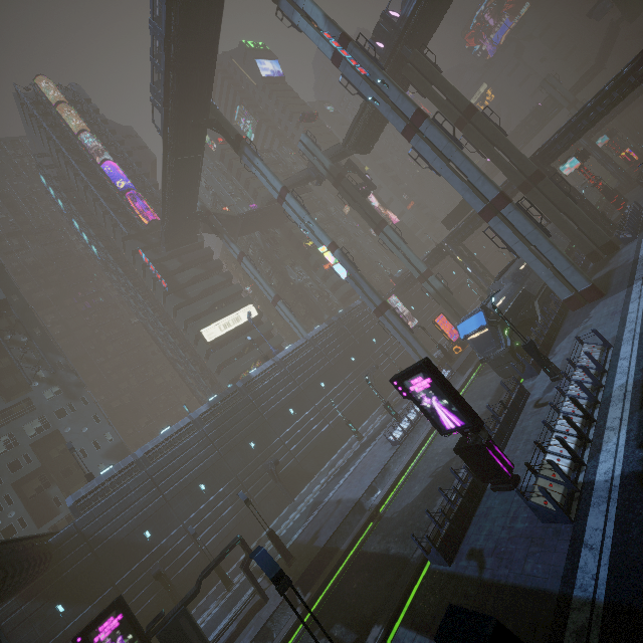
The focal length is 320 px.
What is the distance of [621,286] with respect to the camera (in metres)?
21.7

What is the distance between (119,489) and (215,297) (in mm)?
32414

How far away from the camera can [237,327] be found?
53.5 m

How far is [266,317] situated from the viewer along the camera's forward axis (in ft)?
257

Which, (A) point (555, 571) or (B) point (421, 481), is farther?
(B) point (421, 481)

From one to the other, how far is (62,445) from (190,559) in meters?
27.7

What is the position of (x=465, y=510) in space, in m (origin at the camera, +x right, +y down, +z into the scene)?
(5.80, 7.62, 12.94)

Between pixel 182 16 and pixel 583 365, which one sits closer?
pixel 583 365

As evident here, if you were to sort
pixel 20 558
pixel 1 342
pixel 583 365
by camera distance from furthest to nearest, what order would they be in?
1. pixel 1 342
2. pixel 20 558
3. pixel 583 365

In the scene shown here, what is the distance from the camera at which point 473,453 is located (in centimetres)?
1311

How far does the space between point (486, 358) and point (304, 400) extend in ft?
76.5

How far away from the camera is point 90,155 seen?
5491 cm

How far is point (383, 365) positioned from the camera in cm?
4794

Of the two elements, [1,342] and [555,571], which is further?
[1,342]

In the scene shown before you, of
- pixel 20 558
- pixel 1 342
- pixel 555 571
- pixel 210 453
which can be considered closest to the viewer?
pixel 555 571

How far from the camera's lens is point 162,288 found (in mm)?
51812

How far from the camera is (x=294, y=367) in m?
41.8

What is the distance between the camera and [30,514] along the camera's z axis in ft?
120

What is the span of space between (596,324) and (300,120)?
201 ft

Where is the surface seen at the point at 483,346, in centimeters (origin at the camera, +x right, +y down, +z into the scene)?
(1233, 187, 2444)

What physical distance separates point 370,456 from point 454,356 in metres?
17.0

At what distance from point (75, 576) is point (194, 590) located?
48.8ft

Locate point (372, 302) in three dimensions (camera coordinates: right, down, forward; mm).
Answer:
(5785, -2119, 36656)
